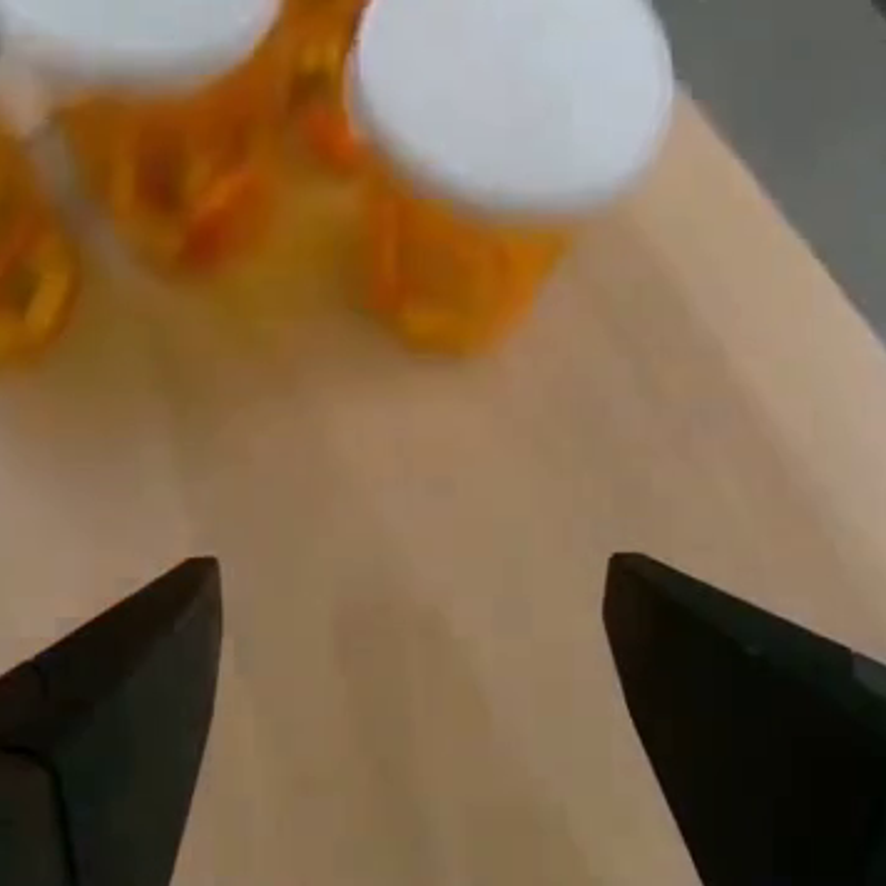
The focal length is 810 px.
Q: Would turning the camera left swing it away from or toward the round white cap at pixel 130,46?
A: Toward
Q: If someone crossed the round white cap at pixel 130,46 over to the gripper's opposite side, would it move left or right as seen by the camera?
A: Right
